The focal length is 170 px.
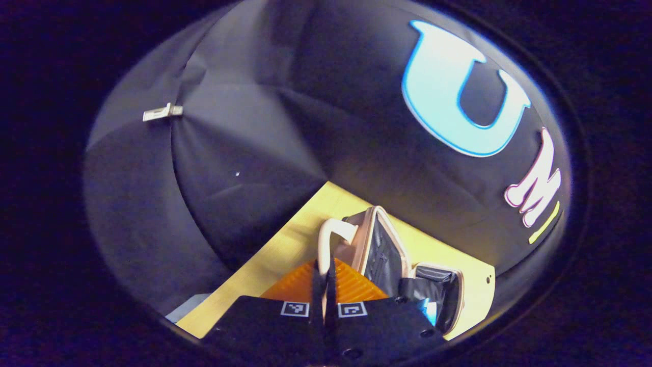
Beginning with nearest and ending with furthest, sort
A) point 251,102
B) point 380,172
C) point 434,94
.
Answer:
point 434,94
point 251,102
point 380,172

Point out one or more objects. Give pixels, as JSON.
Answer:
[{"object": "lid", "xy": [382, 250]}]

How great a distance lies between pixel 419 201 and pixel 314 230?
0.303 meters

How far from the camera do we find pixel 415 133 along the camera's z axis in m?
0.278

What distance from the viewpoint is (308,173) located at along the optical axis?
0.508 metres

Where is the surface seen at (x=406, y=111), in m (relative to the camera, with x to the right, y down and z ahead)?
(0.157, -0.164, 0.252)

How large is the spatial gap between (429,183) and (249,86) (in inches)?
20.20

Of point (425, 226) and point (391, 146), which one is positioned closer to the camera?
point (391, 146)

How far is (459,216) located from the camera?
1.169 feet

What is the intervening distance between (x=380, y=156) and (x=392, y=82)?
0.200 m

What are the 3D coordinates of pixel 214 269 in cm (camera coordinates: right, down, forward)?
(-39.2, 33.4, 41.1)

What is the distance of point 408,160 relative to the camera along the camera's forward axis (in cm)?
33.5

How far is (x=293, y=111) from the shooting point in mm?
362

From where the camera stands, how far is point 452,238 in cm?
42.6

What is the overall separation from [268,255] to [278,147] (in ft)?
1.014

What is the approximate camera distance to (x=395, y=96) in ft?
0.791

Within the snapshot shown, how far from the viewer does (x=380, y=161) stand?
0.378m

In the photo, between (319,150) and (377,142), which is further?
(319,150)
